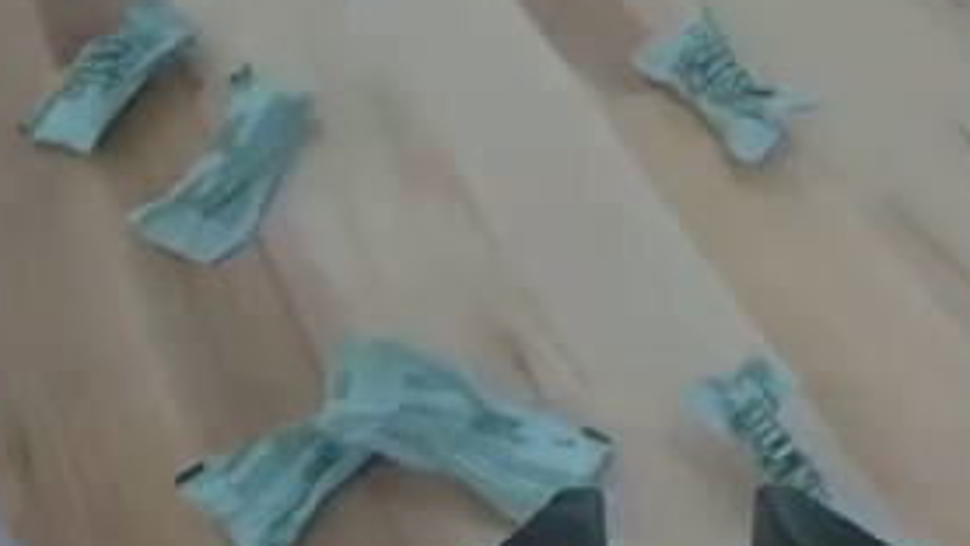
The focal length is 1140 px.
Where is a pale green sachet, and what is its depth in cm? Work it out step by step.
Location: (197, 222)
Edges: (174, 251), (286, 91)
Size in pixels = √((286 − 174)² + (251 − 91)²) = 195 px
Physical size ≈ 5.2 cm
Distance from the camera = focal length × physical size ÷ size in pixels = 1140 × 5.2 ÷ 195 = 30.4 cm
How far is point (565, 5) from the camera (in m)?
0.342
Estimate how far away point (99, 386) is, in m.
0.265
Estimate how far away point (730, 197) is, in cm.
29.8
